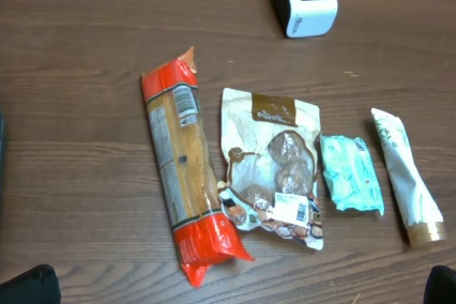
Compared with the small teal packet at pixel (x=349, y=175), is the orange-ended long packet at pixel (x=204, y=231) on the right or the left in the picture? left
As the frame is displayed, does the small teal packet at pixel (x=349, y=175) sit down or up from the orange-ended long packet at pixel (x=204, y=231)? up
